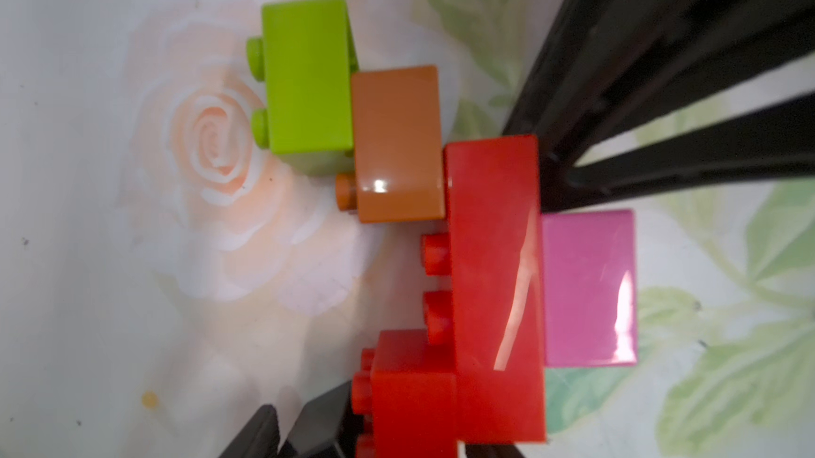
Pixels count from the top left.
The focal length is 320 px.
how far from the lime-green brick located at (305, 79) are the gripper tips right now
Roughly 9.2 centimetres.

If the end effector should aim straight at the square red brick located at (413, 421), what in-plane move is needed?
I'd say 0.9 centimetres right and 2.2 centimetres up.

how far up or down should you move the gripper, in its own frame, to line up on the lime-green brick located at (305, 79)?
It's 8.7 centimetres up in the gripper's frame.

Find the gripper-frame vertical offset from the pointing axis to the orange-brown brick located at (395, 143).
It's 7.4 centimetres up.

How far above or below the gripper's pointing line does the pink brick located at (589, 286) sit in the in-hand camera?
That's 4.8 centimetres up, gripper frame.

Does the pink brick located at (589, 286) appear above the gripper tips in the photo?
Yes.

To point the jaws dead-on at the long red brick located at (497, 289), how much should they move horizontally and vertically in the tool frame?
Translate 2.8 centimetres right and 4.8 centimetres up.

